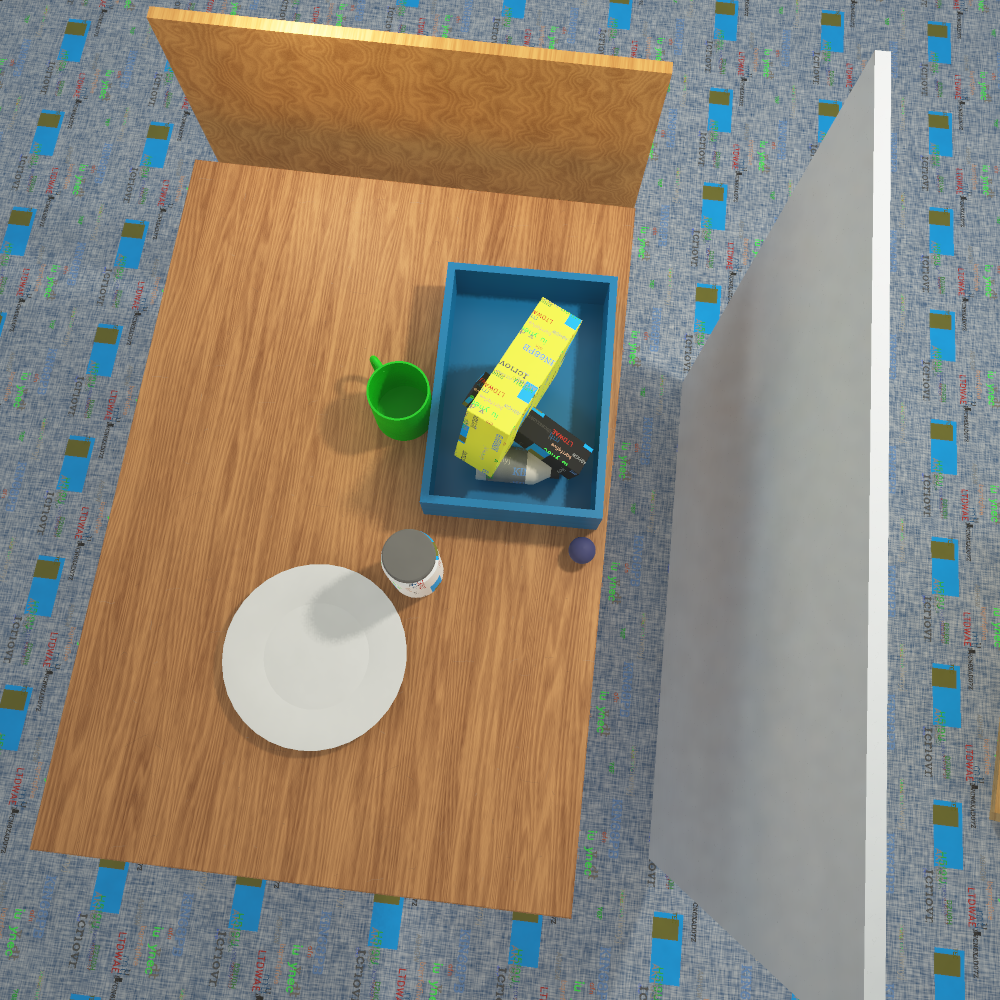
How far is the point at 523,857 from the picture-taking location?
1.145 meters

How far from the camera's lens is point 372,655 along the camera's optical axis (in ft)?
3.949

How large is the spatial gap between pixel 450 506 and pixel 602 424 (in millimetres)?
251

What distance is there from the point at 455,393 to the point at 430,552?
1.015ft

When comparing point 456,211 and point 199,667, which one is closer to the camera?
point 199,667

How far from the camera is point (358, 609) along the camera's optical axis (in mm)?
1217

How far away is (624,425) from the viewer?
81.15 inches

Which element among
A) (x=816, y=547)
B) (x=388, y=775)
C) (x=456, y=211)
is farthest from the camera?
(x=456, y=211)

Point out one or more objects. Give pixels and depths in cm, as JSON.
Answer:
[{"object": "ball", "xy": [582, 550], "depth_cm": 120.9}, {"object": "box", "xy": [516, 386], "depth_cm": 108.9}]

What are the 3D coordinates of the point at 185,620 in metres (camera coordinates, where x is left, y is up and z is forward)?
(0.457, -0.175, 1.219)

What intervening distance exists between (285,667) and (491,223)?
776 mm

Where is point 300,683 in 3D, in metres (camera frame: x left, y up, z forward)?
(0.284, -0.261, 1.195)

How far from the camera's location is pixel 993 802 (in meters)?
1.845

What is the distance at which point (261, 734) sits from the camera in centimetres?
116.5

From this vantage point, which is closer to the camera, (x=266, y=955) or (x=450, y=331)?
(x=450, y=331)

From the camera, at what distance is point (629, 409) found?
2.072 meters

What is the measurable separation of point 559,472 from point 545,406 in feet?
0.423

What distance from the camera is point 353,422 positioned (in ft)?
4.250
